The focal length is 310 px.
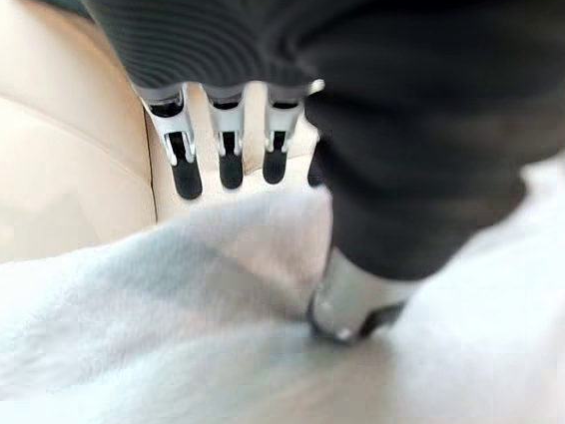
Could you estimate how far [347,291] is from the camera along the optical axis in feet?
0.312

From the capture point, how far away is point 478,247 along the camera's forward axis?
15.3 centimetres

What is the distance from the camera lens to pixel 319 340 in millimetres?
101

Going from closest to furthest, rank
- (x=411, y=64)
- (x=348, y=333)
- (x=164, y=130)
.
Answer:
(x=411, y=64) < (x=348, y=333) < (x=164, y=130)

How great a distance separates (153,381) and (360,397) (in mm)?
60

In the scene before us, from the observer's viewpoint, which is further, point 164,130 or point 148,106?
point 164,130

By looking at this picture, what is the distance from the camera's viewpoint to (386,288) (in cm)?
9.3

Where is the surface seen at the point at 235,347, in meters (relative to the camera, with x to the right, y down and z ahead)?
(-0.014, 0.041, 0.092)

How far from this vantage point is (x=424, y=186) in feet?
0.215

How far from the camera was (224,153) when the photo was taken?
0.165 metres

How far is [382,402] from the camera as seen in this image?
0.091 meters

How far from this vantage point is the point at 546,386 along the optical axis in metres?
0.110

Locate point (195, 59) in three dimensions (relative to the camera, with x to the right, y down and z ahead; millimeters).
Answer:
(-21, -36, 76)

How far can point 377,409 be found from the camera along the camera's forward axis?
0.089m

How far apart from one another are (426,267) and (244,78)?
0.232 ft

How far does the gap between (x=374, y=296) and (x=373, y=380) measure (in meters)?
0.027

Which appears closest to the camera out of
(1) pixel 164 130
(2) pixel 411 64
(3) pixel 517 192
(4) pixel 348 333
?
(2) pixel 411 64

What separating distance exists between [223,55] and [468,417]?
12.3 cm

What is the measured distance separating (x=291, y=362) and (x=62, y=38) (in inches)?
22.35

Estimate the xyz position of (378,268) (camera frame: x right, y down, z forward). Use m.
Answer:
(0.027, 0.016, 0.089)

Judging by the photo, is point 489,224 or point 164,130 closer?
point 489,224

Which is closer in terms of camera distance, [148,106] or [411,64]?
[411,64]
